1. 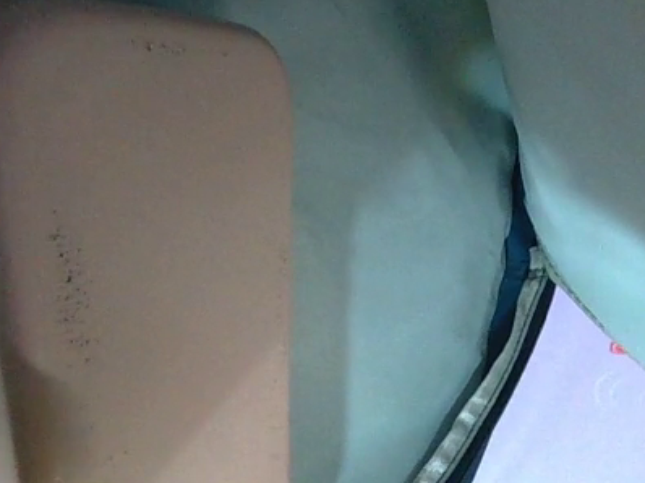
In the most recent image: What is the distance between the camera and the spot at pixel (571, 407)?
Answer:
Somewhere near 67.7 cm.
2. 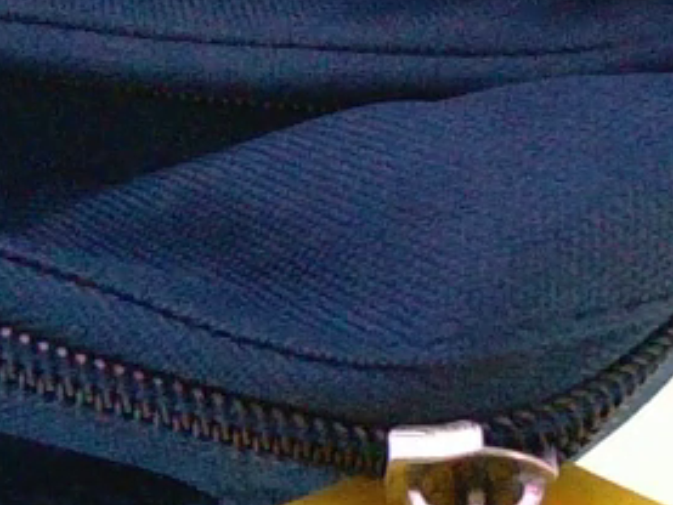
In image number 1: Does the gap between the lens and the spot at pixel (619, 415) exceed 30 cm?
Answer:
Yes.
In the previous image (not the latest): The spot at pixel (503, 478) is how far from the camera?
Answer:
Approximately 66.8 cm.
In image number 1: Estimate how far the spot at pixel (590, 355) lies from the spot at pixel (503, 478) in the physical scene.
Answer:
About 17.2 cm apart.
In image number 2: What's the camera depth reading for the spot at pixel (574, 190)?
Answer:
It's 8.2 cm away.
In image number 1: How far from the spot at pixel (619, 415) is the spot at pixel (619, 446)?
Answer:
Roughly 3.3 cm in a straight line.
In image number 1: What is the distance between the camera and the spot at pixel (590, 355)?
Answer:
69.4 cm, roughly.
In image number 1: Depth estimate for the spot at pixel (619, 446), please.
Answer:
It's 64.1 cm away.
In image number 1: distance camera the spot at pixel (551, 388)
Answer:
Somewhere near 69.3 cm.
